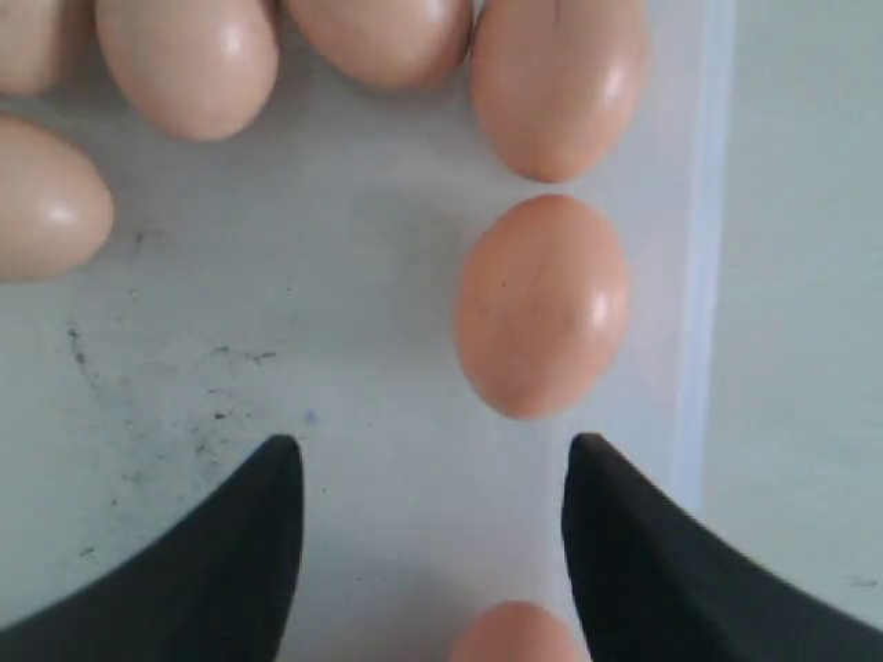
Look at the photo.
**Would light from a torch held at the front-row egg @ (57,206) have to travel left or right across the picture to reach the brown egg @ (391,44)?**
right

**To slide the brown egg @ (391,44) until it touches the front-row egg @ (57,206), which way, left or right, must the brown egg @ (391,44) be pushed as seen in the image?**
left

